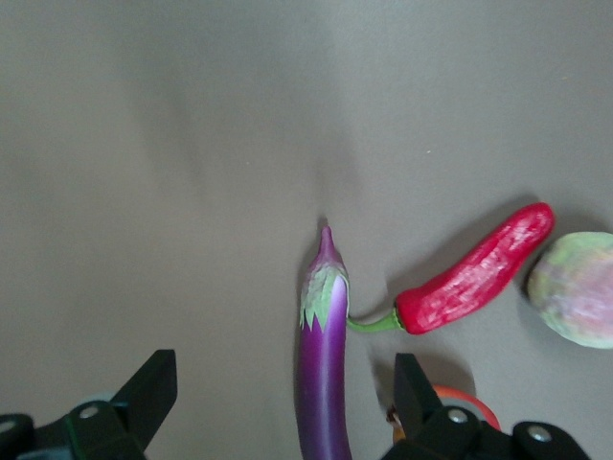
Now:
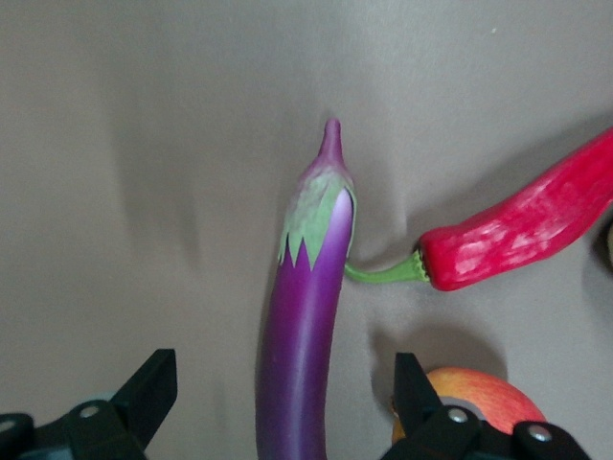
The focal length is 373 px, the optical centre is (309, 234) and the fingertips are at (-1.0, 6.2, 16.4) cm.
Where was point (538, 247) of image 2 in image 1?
[474, 302]
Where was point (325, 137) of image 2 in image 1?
[321, 240]
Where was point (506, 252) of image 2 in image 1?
[452, 308]
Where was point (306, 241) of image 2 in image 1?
[317, 314]
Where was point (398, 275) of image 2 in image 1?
[384, 326]
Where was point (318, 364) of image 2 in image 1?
[336, 394]
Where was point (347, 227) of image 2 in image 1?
[343, 300]
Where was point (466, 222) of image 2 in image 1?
[425, 286]
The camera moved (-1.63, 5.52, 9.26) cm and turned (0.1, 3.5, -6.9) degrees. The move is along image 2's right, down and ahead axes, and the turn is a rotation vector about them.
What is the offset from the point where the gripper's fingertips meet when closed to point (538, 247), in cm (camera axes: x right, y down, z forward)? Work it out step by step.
Match in image 1: (474, 302)
Lens distortion: small
Without the rotation = (474, 302) rotated by (-0.1, -3.5, 6.9) degrees = (438, 319)
Shift in x = 438 − 538 = -100 px
Pixels from centre = 438 − 309 = 129 px
Depth = (focal length × move right − pixels from centre × move ahead) / shift = (373 × (-1.63) − 129 × 9.26) / (-100) = (-607.99 − 1194.54) / (-100) = -1802.53 / (-100) = 18.0 cm
Right of the camera ≈ 11.2 cm
Down from the camera ≈ 0.7 cm
From the fingertips = (right, down, depth) − fingertips = (11.2, 0.7, 18.0) − (-1.0, 6.2, 16.4) = (12.2, -5.5, 1.6) cm
Is that point where the fingertips would close? no
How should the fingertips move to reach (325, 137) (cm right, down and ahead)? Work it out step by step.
Match in image 1: (321, 240)
Lens distortion: small
Without the rotation = (321, 240) rotated by (-0.1, -3.5, 6.9) degrees = (297, 241)
Shift in y = 241 − 137 = 104 px
Pixels from centre = 241 − 234 = 7 px
Depth = (focal length × move down − pixels from centre × move ahead) / shift = (373 × 5.52 − 7 × 9.26) / 104 = (2058.96 − 64.82) / 104 = 1994.14 / 104 = 19.2 cm
Right of the camera = (x − centre x) × depth / focal length = (325 − 309) × 19.2 / 373 = 0.8 cm
Down from the camera = (y − centre y) × depth / focal length = (137 − 234) × 19.2 / 373 = -5.0 cm
From the fingertips = (right, down, depth) − fingertips = (0.8, -5.0, 19.2) − (-1.0, 6.2, 16.4) = (1.8, -11.2, 2.8) cm
Is that point where the fingertips would close? no
